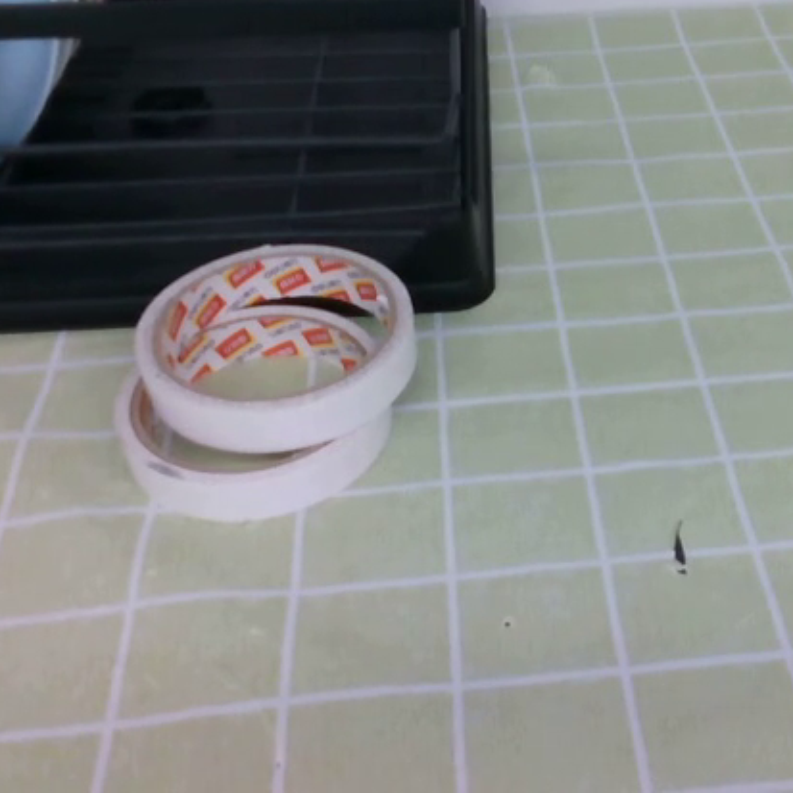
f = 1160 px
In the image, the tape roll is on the left.
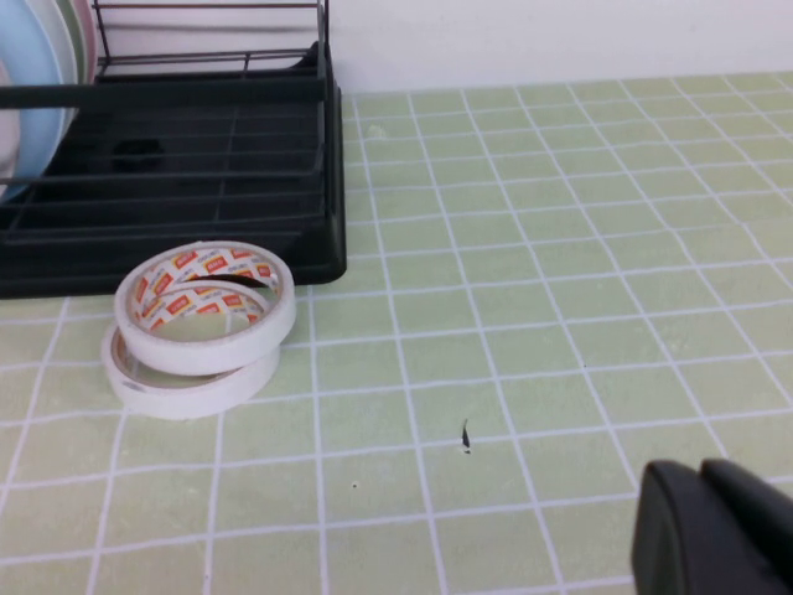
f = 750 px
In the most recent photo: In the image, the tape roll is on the left.
